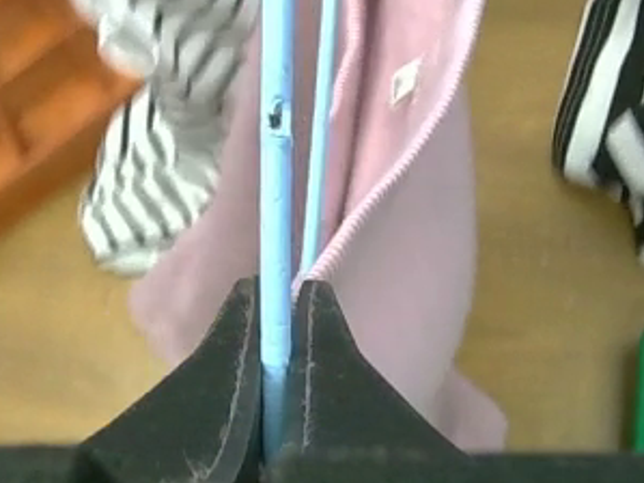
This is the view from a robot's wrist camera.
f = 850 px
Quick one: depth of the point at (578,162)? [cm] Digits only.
56.2
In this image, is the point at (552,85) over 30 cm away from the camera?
yes
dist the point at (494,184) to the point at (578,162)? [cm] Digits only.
6.1
